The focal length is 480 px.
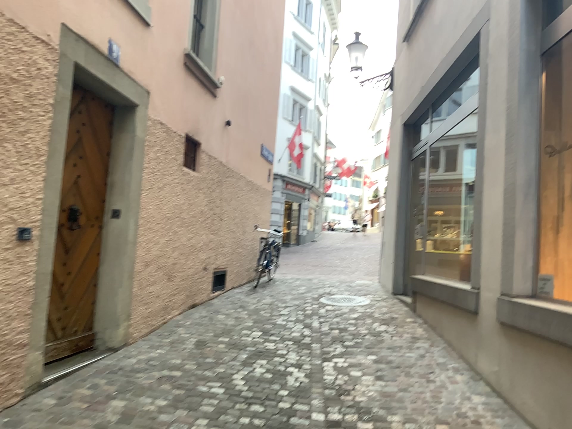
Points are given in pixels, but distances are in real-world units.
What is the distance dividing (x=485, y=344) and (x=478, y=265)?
2.09 feet

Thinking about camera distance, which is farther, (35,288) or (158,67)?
(158,67)

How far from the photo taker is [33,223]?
2887 millimetres

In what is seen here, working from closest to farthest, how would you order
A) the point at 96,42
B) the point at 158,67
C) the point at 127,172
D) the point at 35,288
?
the point at 35,288
the point at 96,42
the point at 127,172
the point at 158,67

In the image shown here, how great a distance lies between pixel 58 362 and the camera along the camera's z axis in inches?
142

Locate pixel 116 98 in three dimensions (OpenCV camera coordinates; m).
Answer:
(-1.42, -1.00, 4.11)

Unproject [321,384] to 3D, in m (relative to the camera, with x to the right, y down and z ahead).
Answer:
(0.30, 1.27, 3.58)

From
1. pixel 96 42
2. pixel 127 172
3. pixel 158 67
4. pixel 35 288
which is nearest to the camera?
pixel 35 288

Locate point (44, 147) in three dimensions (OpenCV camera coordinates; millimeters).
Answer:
(-1479, -420, 2980)

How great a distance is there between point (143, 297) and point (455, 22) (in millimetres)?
4034

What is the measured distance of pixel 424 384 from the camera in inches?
141

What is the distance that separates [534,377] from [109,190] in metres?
3.46

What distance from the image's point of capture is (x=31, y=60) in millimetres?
2816

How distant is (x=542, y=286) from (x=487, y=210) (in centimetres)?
71

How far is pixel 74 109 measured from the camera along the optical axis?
3.66m

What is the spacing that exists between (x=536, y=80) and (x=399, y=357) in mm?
2491

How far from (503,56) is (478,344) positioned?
2.22 m

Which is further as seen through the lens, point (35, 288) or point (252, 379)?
point (252, 379)

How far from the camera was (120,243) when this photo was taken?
162 inches

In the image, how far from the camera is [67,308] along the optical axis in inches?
144

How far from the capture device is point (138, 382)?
336 centimetres

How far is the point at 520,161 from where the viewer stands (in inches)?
133
